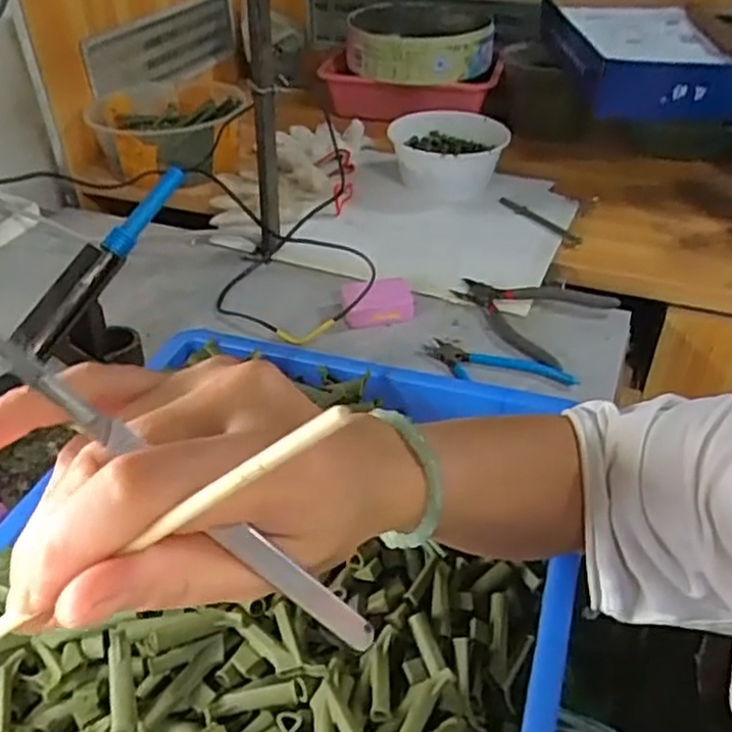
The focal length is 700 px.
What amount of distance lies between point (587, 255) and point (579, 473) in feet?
1.80

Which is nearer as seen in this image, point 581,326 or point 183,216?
point 581,326

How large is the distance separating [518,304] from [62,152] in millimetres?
790

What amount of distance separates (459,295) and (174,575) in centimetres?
66.9

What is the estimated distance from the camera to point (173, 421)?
0.20 m

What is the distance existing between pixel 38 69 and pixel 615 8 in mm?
912

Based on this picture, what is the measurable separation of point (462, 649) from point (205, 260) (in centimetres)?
66.8

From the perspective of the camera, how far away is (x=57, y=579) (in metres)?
0.17

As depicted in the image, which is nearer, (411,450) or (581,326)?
(411,450)

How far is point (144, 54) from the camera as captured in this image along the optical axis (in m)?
1.33

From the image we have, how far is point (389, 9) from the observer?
1.32m

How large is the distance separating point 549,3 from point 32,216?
82.6cm

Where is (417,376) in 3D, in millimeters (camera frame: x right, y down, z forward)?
(43, 8, 588)

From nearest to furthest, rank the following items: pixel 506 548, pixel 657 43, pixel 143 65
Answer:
pixel 506 548 → pixel 657 43 → pixel 143 65

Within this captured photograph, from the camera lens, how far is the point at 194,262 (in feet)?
3.04

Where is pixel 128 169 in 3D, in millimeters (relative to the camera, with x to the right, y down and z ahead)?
(-363, -299, 1072)

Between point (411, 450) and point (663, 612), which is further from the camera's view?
point (663, 612)

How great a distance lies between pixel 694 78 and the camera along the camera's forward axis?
904 millimetres

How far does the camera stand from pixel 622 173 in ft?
3.51

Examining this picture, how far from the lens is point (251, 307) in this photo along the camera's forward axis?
0.80 metres

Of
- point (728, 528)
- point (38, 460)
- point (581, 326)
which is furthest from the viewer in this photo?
point (581, 326)

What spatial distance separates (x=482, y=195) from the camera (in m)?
1.00

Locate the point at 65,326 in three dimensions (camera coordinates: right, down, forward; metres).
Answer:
(-0.293, -0.039, 0.686)
